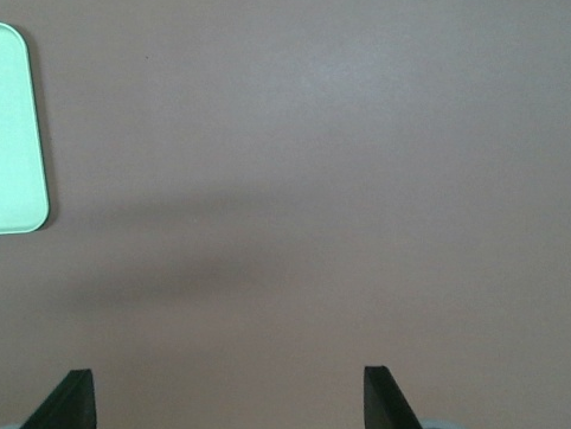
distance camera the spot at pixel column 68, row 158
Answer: 22.8 inches
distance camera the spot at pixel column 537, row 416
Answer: 26.3 inches
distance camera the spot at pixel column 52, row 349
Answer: 24.5 inches
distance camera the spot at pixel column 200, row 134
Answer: 22.9 inches
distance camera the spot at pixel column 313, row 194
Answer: 23.6 inches
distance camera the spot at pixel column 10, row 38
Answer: 21.5 inches
